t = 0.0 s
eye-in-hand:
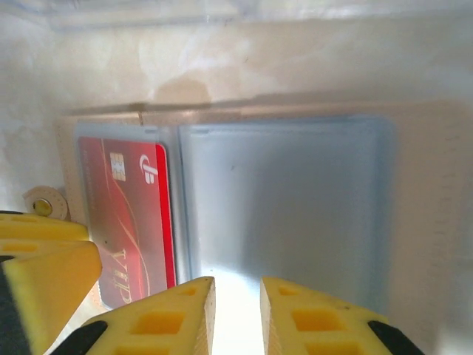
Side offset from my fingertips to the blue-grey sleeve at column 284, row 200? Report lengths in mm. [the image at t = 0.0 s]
14 mm right.
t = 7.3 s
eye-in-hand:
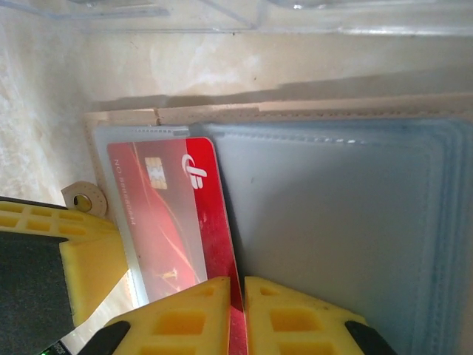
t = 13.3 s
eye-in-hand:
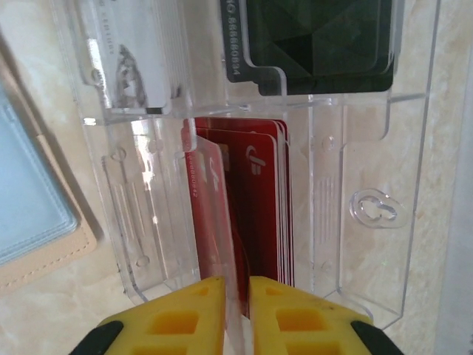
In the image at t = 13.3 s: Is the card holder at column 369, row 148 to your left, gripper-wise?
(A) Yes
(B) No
(B) No
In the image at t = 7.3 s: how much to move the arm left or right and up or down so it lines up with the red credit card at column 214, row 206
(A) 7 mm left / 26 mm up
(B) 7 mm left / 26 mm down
(A) 7 mm left / 26 mm up
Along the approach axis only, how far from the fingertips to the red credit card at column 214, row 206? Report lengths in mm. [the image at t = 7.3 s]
8 mm.
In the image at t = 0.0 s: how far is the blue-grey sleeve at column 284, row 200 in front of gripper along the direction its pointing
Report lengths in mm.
8 mm.
